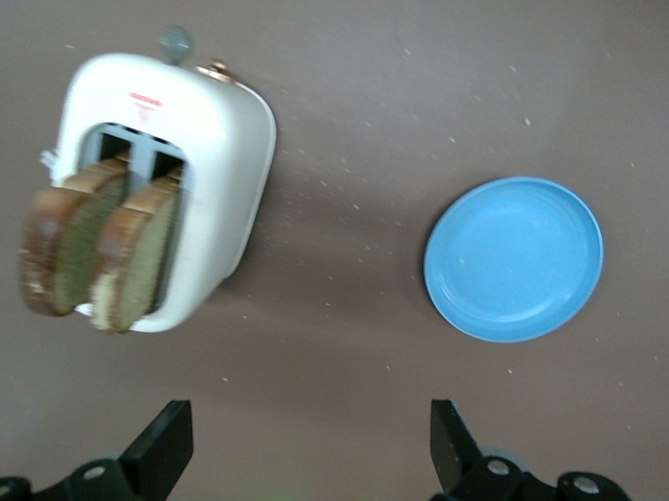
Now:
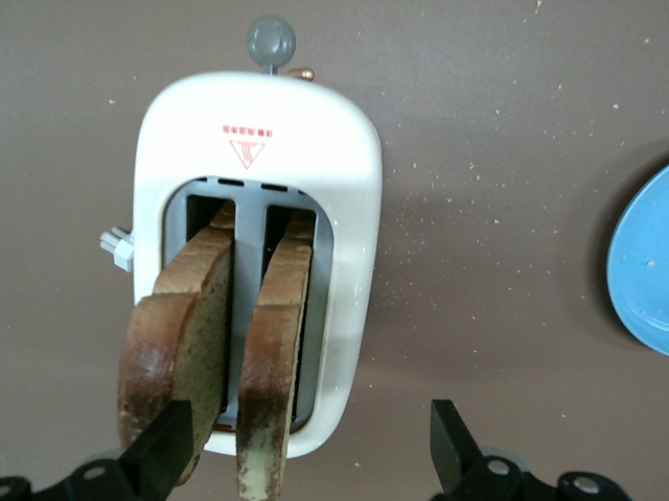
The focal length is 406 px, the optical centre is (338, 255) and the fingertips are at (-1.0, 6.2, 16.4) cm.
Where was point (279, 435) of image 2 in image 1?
[119, 282]
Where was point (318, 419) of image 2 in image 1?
[169, 305]
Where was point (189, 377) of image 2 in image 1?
[73, 245]
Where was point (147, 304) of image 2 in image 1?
[49, 189]
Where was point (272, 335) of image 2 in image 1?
[122, 223]
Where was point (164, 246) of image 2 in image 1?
[81, 165]
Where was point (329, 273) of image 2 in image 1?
[189, 205]
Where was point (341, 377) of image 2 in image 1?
[188, 278]
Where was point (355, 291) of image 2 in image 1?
[206, 221]
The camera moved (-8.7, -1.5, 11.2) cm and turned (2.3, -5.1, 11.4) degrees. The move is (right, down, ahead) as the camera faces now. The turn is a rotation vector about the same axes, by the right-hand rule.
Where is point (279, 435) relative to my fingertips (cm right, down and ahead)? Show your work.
Same point in image 1: (119, 282)
Lens distortion: small
Corrected for the turn = (119, 282) rotated by (-2.3, 5.1, -11.4) degrees = (173, 335)
Disparity in x = 173 − 279 = -106 px
Pixels from centre = 173 − 338 = -165 px
Depth = (focal length × move right − pixels from centre × move ahead) ÷ disparity = (406 × (-8.7) − (-165) × 11.2) ÷ (-106) = (-3532.2 − (-1848)) ÷ (-106) = -1684.2 ÷ (-106) = 15.9 cm
Right of the camera = (x − centre x) × depth ÷ focal length = (279 − 338) × 15.9 ÷ 406 = -2.3 cm
Down from the camera = (y − centre y) × depth ÷ focal length = (435 − 255) × 15.9 ÷ 406 = 7.0 cm
Offset = (right, down, depth) − fingertips = (-2.3, 7.0, 15.9) − (-1.0, 6.2, 16.4) = (-1.3, 0.8, -0.5) cm
Between the fingers? yes
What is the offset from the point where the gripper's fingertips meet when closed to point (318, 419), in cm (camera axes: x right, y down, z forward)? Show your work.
Same point in image 1: (169, 305)
Lens distortion: small
Corrected for the turn = (169, 305) rotated by (-2.3, 5.1, -11.4) degrees = (223, 348)
Disparity in x = 223 − 318 = -95 px
Pixels from centre = 223 − 338 = -115 px
Depth = (focal length × move right − pixels from centre × move ahead) ÷ disparity = (406 × (-8.7) − (-115) × 11.2) ÷ (-95) = (-3532.2 − (-1288)) ÷ (-95) = -2244.2 ÷ (-95) = 23.6 cm
Right of the camera = (x − centre x) × depth ÷ focal length = (318 − 338) × 23.6 ÷ 406 = -1.2 cm
Down from the camera = (y − centre y) × depth ÷ focal length = (419 − 255) × 23.6 ÷ 406 = 9.5 cm
Offset = (right, down, depth) − fingertips = (-1.2, 9.5, 23.6) − (-1.0, 6.2, 16.4) = (-0.2, 3.3, 7.2) cm
Between the fingers? no
